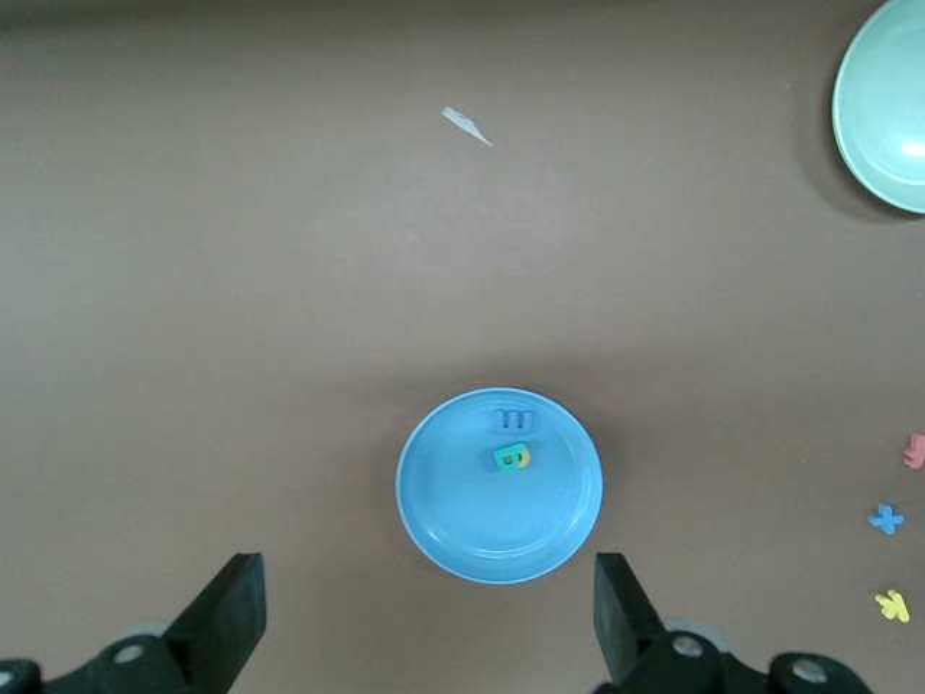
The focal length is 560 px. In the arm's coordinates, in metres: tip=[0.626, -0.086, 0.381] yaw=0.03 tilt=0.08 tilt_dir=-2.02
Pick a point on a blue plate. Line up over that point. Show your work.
Blue plate: at (499, 485)
Spot straight below the gripper: (470, 354)
Error right in the image ≈ 0.026 m
Error up in the image ≈ -0.130 m
Image right, in the arm's axes = (cos(yaw), sin(yaw)) = (cos(0.03), sin(0.03)) = (1.000, 0.030)
Image up, in the arm's axes = (-sin(yaw), cos(yaw)) = (-0.030, 1.000)
Move = error right × image right + error up × image up = 0.026 × (1.000, 0.030) + (-0.130) × (-0.030, 1.000) = (0.030, -0.129) m
Target = tip + move = (0.626, -0.086) + (0.030, -0.129) = (0.656, -0.215) m
Length of the move = √(0.030² + (-0.129)²) = 0.132 m
Lined up to begin with (within 0.02 m)? 0.132 ≥ 0.02, so no
